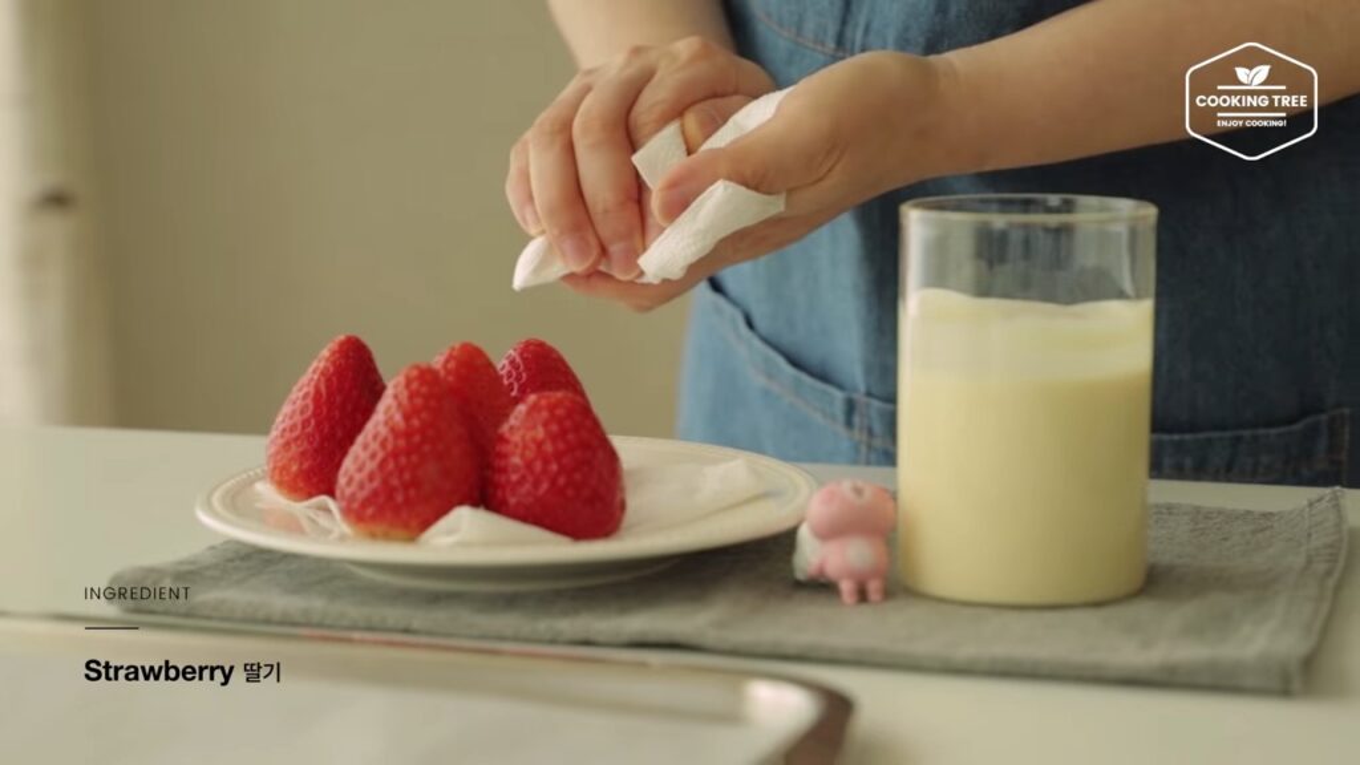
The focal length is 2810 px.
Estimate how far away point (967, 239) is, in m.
0.85
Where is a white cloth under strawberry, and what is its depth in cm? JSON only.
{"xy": [493, 527], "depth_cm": 84.4}
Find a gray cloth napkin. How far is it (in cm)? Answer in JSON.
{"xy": [759, 604], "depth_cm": 84.4}
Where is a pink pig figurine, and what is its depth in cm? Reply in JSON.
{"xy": [846, 539], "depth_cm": 85.0}
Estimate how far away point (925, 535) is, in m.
0.86
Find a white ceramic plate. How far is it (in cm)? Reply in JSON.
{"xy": [529, 561], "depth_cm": 83.4}
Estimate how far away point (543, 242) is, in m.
1.06
